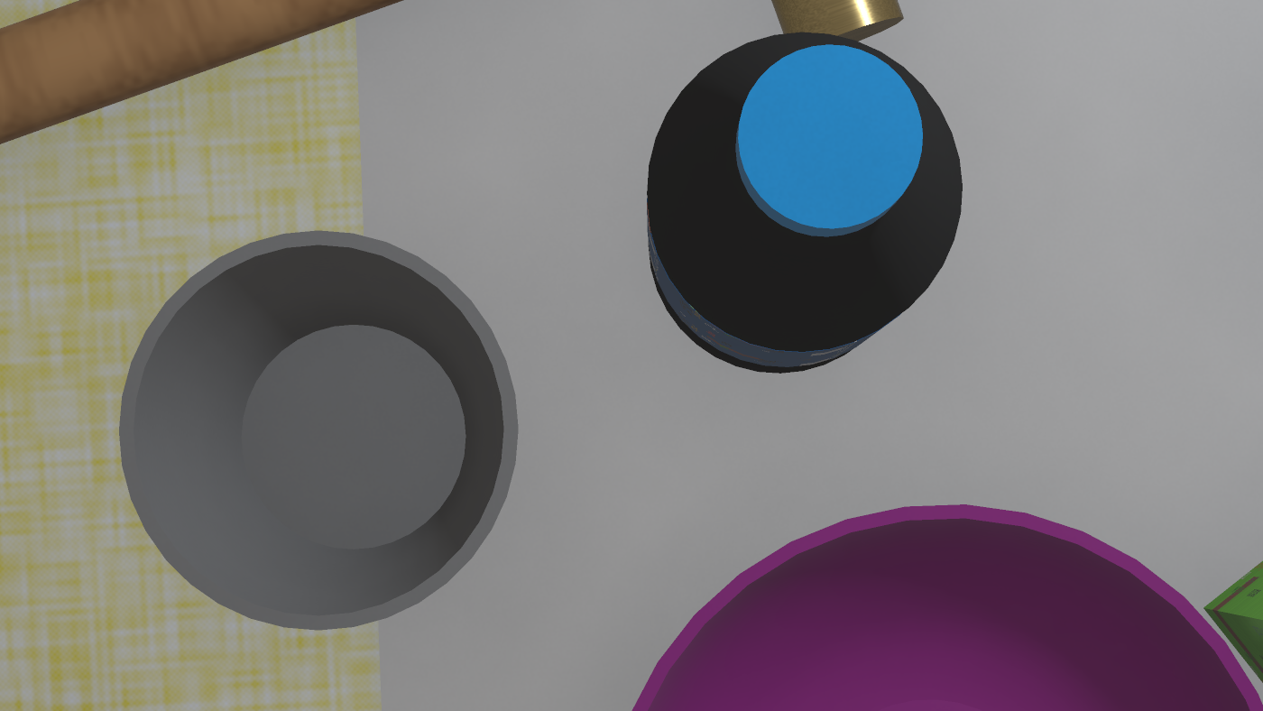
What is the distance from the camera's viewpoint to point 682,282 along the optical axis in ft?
2.081

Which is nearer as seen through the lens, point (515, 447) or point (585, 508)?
point (515, 447)

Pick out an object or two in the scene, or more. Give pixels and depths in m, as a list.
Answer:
- cup (318, 429): 0.769 m

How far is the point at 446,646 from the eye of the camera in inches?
30.35

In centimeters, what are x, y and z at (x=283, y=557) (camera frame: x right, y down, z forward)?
(-7.7, 4.5, 74.0)

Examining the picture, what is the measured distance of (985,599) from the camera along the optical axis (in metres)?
0.753

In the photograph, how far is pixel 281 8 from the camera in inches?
29.67

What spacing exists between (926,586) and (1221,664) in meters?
0.071

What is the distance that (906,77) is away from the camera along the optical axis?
2.073ft

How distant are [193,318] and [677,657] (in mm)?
126

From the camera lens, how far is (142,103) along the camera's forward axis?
77.8 centimetres

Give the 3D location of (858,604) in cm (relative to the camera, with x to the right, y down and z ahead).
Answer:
(5.1, 5.6, 75.2)

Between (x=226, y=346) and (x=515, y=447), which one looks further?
(x=226, y=346)

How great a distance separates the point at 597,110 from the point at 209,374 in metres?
0.112

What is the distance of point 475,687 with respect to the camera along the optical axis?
770 millimetres

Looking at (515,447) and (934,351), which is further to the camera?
(934,351)

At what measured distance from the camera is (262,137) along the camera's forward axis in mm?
778

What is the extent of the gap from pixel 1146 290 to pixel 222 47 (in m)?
0.219
